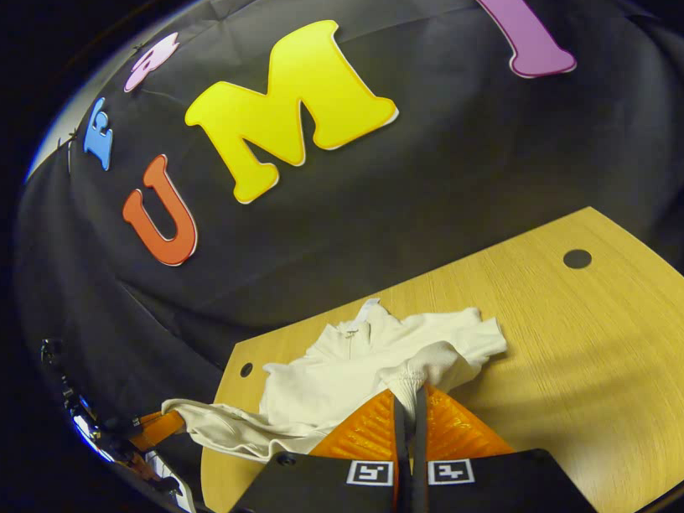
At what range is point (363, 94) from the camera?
0.392m

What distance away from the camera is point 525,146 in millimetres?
376

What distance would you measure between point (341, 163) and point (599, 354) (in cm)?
56.0

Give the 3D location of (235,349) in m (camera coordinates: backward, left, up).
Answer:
(-0.892, 0.415, -0.368)

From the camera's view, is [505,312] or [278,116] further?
[278,116]

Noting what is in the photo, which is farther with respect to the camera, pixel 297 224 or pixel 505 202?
pixel 297 224

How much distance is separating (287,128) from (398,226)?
318 mm

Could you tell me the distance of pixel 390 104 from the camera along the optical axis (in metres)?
0.393

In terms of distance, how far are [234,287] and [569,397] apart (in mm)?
806

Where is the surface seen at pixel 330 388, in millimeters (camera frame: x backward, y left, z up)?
(-455, 35, -278)

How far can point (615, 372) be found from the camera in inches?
6.93

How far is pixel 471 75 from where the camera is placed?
323mm

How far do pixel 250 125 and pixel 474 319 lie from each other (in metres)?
0.602

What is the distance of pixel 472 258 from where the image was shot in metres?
0.560

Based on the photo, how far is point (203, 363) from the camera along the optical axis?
3.171 ft

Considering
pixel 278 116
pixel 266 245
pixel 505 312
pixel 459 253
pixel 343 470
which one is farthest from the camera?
pixel 266 245

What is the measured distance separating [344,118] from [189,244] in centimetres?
55.3

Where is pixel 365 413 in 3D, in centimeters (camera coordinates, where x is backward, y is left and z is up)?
(-10.5, -0.6, -8.2)

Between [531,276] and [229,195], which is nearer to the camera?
[531,276]

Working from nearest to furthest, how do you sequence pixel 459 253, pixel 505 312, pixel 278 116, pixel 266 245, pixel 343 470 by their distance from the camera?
1. pixel 343 470
2. pixel 505 312
3. pixel 278 116
4. pixel 459 253
5. pixel 266 245

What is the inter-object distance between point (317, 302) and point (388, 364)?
0.324m

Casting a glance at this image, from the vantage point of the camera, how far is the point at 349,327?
1.950ft

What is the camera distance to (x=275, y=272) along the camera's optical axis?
0.676 meters
